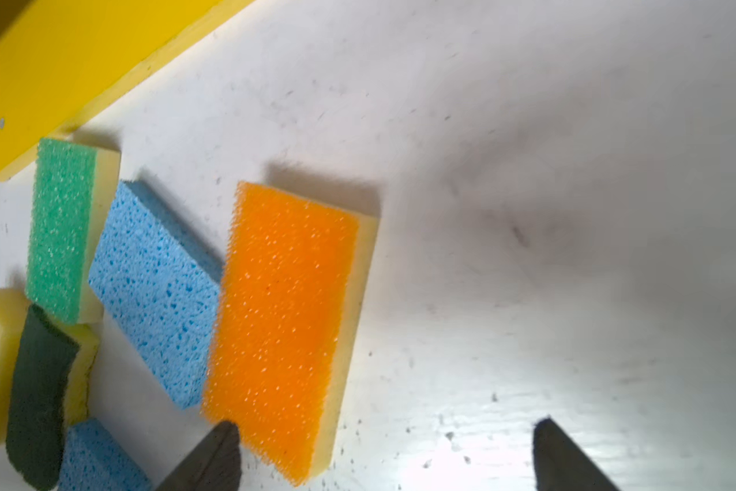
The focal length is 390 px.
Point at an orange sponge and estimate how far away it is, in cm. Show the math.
Pixel: (302, 245)
Endpoints: (258, 454), (309, 200)
Apparent size = √((309 - 258)² + (454 - 200)²) = 259 px
True size ≈ 11.6 cm
Distance = focal length · true size / apparent size = 390 · 11.6 / 259 = 17.5 cm
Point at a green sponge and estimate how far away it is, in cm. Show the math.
Pixel: (75, 171)
Endpoints: (61, 321), (79, 144)
Apparent size = √((79 - 61)² + (321 - 144)²) = 178 px
True size ≈ 11.4 cm
Distance = focal length · true size / apparent size = 390 · 11.4 / 178 = 25.0 cm
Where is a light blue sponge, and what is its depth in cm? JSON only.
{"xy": [156, 276], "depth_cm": 22.7}
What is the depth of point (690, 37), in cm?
12.2
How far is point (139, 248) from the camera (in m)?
0.236
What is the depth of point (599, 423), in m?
0.133
